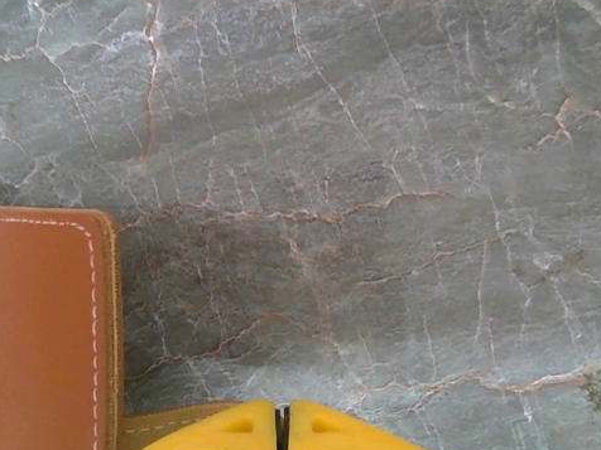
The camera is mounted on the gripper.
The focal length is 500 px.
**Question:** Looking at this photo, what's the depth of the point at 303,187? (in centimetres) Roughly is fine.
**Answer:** That's 13 cm.

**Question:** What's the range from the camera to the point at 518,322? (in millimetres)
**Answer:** I'd say 131 mm.

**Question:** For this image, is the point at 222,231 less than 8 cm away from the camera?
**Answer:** no

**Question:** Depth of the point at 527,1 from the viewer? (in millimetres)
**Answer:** The point at 527,1 sits about 127 mm away.

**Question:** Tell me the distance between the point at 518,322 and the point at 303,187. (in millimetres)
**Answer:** approx 67 mm

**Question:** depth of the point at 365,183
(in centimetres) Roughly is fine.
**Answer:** About 13 cm.

